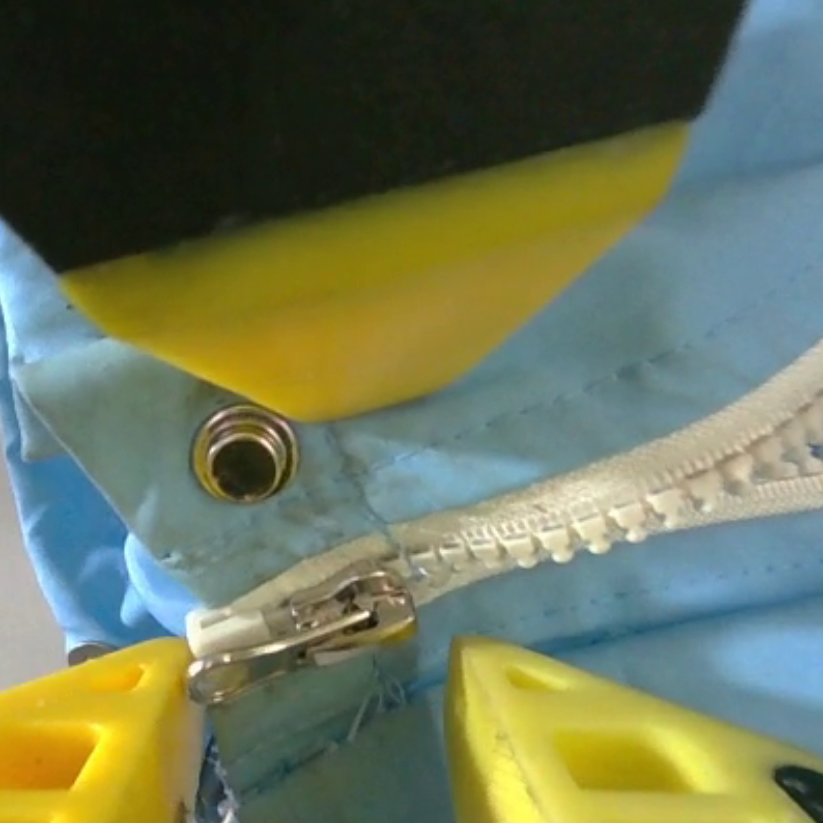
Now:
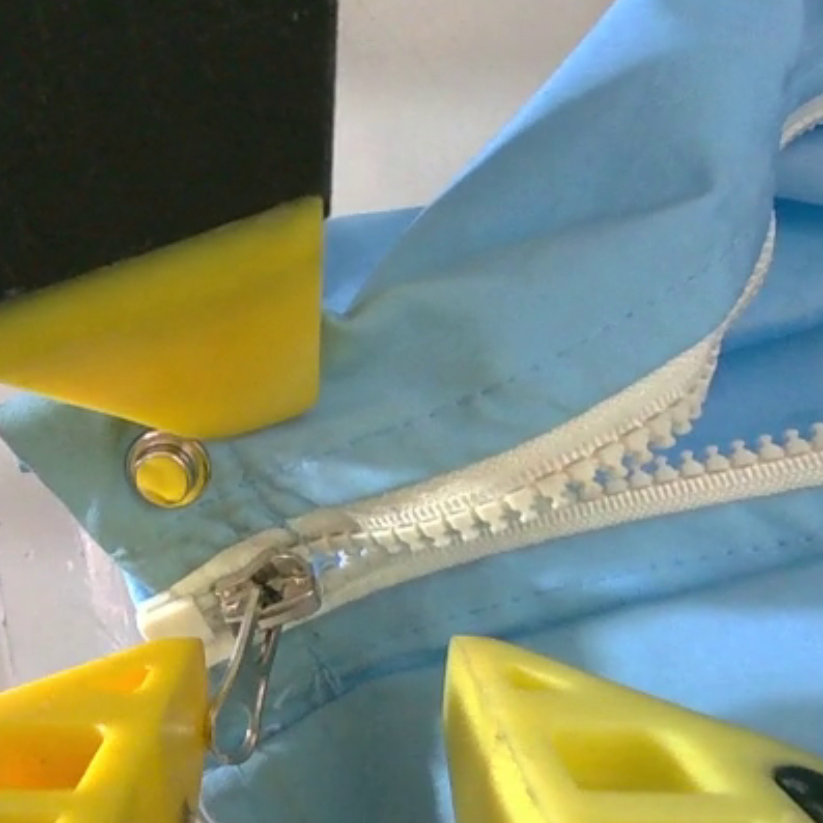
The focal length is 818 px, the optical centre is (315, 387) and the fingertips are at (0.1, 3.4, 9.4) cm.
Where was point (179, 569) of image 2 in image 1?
[246, 580]
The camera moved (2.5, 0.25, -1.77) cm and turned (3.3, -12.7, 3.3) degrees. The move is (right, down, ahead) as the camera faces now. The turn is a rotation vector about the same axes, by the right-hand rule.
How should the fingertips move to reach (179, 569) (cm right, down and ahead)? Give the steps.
Same point in image 1: (246, 580)
Lens distortion: small
Without the rotation = (246, 580) rotated by (-3.3, 12.7, -3.3) degrees = (441, 631)
Shift in x = 441 − 179 = 262 px
Pixels from centre = 441 − 315 = 126 px
Depth = (focal length × move right − pixels from centre × move ahead) / shift = (818 × 2.5 − 126 × (-1.77)) / 262 = (2045 − (-223.02)) / 262 = 2268.02 / 262 = 8.7 cm
Right of the camera = (x − centre x) × depth / focal length = (179 − 315) × 8.7 / 818 = -1.4 cm
Down from the camera = (y − centre y) × depth / focal length = (569 − 387) × 8.7 / 818 = 1.9 cm
Offset = (right, down, depth) − fingertips = (-1.4, 1.9, 8.7) − (0.1, 3.4, 9.4) = (-1.5, -1.5, -0.7) cm
Between the fingers? maybe
